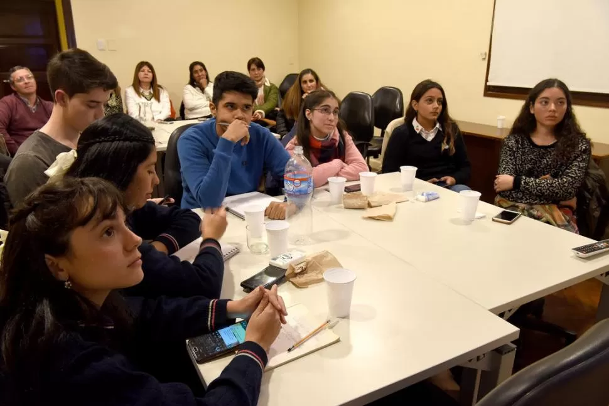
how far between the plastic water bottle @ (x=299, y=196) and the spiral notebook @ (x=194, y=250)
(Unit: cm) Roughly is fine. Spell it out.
Thirty-seven centimetres
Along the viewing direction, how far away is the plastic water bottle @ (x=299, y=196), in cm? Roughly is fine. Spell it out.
One hundred seventy-two centimetres
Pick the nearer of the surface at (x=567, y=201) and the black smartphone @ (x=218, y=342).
The black smartphone @ (x=218, y=342)
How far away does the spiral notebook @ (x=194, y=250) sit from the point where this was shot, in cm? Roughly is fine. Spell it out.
One hundred fifty-three centimetres
